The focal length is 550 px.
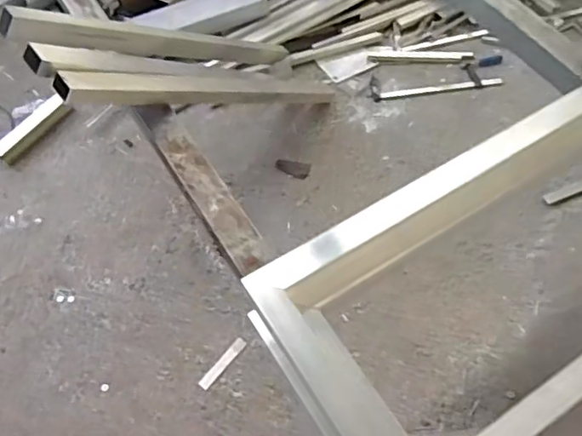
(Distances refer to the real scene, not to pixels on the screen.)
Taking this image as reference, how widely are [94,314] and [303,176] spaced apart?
30.65 inches

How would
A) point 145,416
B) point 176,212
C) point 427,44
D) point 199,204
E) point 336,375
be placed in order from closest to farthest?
1. point 336,375
2. point 199,204
3. point 145,416
4. point 176,212
5. point 427,44

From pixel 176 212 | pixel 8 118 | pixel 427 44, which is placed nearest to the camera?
pixel 176 212

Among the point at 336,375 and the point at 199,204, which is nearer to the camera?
the point at 336,375

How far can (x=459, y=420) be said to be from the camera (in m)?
1.415

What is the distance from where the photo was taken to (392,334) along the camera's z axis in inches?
60.26

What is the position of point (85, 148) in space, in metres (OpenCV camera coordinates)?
(-0.714, -0.241, 1.928)

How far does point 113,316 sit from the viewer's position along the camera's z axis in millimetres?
1597

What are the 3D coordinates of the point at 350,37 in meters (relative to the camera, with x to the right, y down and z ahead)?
(0.240, -0.725, 2.224)

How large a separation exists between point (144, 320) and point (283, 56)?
1121 millimetres

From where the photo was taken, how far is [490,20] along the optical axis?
1729 millimetres

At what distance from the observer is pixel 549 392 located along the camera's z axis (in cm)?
99.2

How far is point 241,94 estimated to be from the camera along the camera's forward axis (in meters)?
1.877

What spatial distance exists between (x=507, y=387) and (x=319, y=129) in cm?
102.7

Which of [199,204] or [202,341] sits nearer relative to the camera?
[199,204]

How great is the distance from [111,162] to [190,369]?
30.86 inches

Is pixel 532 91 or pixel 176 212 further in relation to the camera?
pixel 532 91

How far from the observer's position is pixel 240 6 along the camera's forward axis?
2176 millimetres

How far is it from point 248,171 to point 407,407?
0.871 meters

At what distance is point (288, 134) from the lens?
1.956 metres

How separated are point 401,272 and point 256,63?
0.959 m

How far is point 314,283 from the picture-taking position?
0.926 metres

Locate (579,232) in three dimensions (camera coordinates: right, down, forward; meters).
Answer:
(0.910, 0.044, 1.753)
